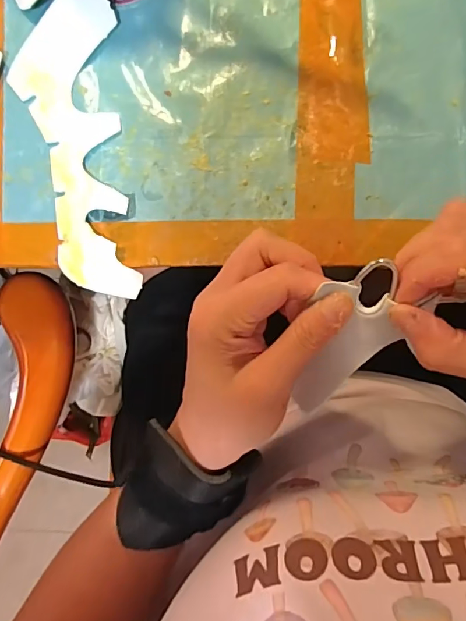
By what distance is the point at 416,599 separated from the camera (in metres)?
0.20

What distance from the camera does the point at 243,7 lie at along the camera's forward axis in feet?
0.99

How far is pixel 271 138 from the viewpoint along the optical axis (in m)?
0.31

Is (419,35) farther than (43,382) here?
No

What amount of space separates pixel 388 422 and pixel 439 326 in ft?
0.55

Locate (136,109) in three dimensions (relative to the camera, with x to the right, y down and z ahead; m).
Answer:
(-0.070, -0.148, 0.316)

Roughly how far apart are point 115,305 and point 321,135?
1.037 ft

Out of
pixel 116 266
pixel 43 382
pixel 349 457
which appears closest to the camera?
pixel 349 457

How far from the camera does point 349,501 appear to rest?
0.24m

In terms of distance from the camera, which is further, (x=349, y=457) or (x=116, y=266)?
(x=116, y=266)

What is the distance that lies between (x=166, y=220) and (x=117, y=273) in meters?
0.05

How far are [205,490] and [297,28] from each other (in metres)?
0.31

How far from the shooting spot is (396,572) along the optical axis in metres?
0.21

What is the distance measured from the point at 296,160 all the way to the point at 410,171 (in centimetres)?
8.2

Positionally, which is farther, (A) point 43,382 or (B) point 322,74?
(A) point 43,382

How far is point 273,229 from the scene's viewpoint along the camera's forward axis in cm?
31.6

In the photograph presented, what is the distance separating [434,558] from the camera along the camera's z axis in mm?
214

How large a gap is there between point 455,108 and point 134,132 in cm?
23.0

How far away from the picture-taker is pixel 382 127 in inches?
11.94

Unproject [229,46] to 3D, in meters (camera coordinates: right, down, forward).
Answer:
(-0.003, -0.194, 0.307)

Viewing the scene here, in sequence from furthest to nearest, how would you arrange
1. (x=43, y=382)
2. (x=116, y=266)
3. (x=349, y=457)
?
(x=43, y=382)
(x=116, y=266)
(x=349, y=457)

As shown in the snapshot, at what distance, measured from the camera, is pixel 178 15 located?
1.010 ft

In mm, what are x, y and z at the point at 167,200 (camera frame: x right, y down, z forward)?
(-47, -82, 321)
